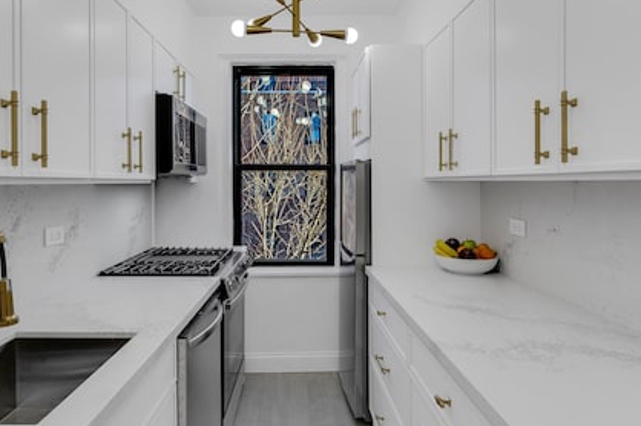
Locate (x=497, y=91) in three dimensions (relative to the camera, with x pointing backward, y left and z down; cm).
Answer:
(-182, -67, -47)

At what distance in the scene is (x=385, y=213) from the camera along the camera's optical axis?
109 inches

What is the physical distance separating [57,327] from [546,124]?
66.3 inches

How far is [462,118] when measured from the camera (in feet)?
7.23

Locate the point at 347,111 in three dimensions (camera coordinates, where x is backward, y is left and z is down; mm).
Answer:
(-3740, -207, -813)

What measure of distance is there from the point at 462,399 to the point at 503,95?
3.53ft

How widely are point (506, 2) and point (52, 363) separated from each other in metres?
1.98

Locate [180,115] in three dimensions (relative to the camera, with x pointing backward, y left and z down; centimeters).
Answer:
(-260, 79, -55)

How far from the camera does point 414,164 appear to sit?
2.79 m

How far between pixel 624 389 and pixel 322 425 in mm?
2046

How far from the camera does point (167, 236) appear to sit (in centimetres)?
361

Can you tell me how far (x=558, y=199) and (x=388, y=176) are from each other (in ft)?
3.17

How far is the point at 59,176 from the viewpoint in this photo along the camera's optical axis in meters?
1.50

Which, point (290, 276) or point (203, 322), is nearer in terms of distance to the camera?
point (203, 322)

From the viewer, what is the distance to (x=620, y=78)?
1.15 meters

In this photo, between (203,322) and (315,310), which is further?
(315,310)

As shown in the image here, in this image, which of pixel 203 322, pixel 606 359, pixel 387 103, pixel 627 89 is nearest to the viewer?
pixel 627 89

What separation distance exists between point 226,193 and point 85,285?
1648mm

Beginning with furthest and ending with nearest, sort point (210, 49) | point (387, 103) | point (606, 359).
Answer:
1. point (210, 49)
2. point (387, 103)
3. point (606, 359)

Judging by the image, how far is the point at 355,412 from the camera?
9.60 ft

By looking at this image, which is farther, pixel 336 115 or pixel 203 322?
pixel 336 115

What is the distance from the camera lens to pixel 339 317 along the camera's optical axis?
3.48 m

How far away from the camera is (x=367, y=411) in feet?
9.53
